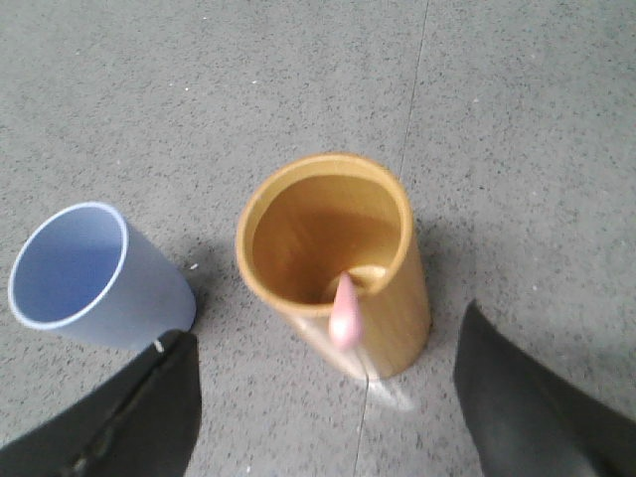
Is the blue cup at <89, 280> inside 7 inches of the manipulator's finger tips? No
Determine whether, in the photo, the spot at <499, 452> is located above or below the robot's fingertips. Below
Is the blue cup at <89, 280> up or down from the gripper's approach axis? Down
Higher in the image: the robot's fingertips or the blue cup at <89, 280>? The blue cup at <89, 280>
